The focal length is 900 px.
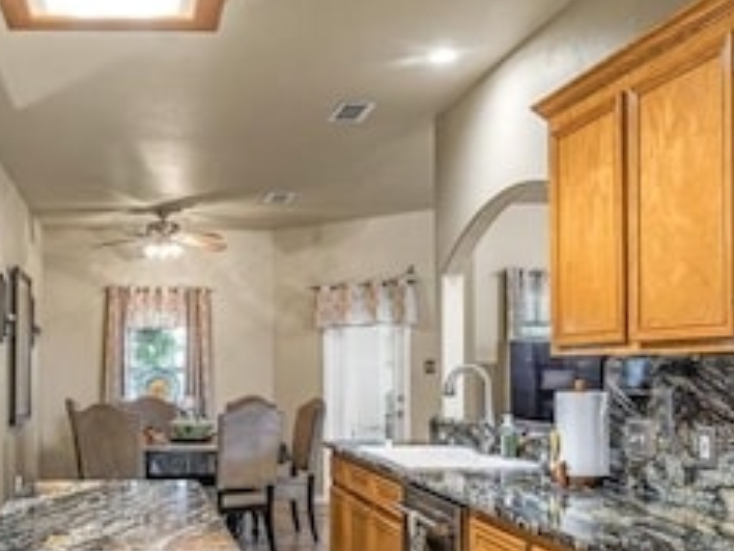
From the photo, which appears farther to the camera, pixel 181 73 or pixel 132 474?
pixel 132 474

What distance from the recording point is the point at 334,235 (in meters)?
8.75

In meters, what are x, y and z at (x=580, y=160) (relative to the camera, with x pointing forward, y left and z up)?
(3.05, -0.61, 0.34)

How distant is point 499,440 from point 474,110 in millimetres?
1611

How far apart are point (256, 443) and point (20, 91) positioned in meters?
2.82

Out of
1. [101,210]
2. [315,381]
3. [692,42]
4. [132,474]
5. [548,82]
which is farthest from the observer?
[315,381]

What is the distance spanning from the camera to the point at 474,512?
9.33 feet

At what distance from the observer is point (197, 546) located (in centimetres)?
189

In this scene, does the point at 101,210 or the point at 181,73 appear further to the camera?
the point at 101,210

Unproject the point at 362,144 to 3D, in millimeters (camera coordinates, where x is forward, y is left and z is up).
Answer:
(5746, 82, 786)

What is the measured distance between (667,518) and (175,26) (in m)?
1.93

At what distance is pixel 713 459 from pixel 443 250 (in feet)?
7.86

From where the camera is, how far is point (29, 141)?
5125 millimetres

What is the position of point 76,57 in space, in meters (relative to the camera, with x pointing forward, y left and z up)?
(3.86, 1.28, 0.96)

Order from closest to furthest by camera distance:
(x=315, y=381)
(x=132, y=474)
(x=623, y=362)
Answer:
1. (x=623, y=362)
2. (x=132, y=474)
3. (x=315, y=381)

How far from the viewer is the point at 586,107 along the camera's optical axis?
9.88ft

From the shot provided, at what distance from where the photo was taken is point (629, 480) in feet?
10.2

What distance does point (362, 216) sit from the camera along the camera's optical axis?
27.5 ft

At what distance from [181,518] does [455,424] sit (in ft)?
8.74

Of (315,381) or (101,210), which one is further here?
(315,381)

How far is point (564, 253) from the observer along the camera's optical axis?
311 centimetres

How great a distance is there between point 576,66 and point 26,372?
4.70 metres

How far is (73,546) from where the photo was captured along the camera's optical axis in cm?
182
